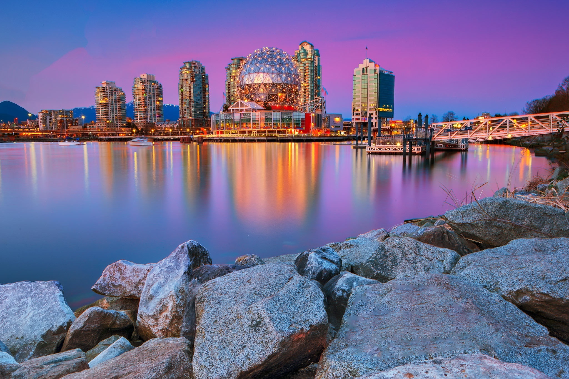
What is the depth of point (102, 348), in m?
3.86
